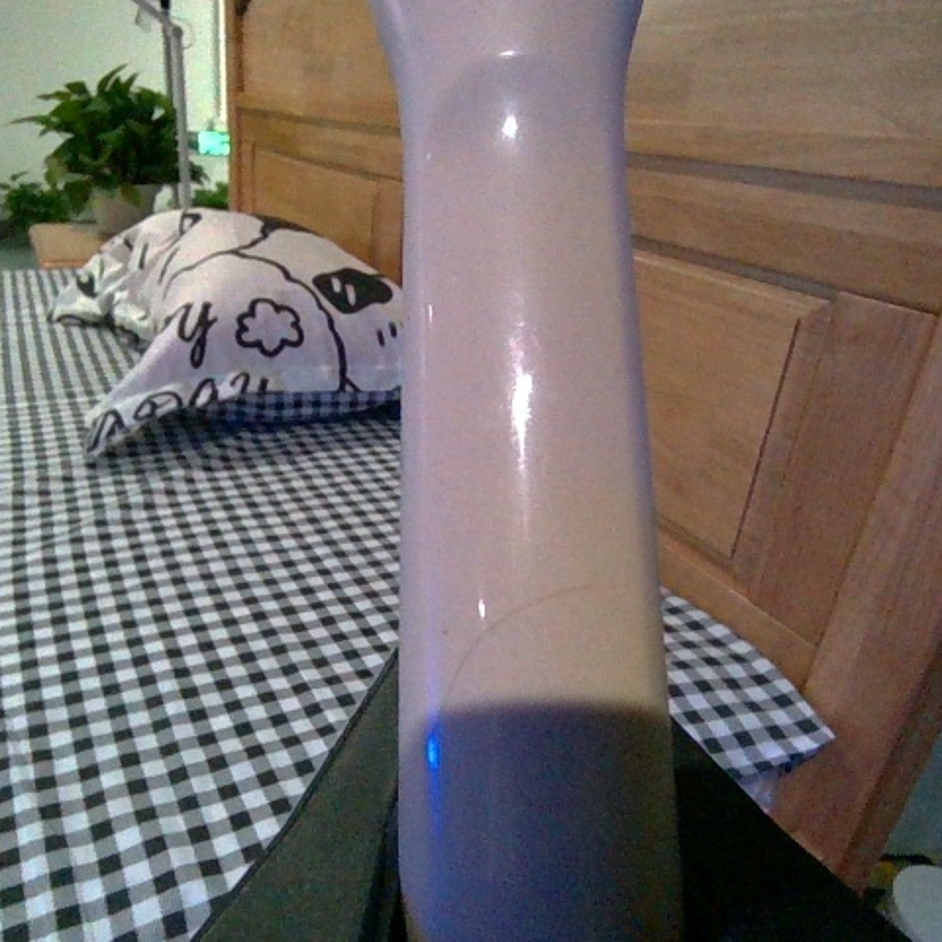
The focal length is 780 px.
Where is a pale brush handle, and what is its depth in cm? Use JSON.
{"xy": [524, 393], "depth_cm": 7.5}
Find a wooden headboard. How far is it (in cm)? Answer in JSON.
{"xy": [784, 334], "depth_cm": 53.5}
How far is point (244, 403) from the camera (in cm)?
84.5
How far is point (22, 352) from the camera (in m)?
1.058
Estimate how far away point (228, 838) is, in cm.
38.7
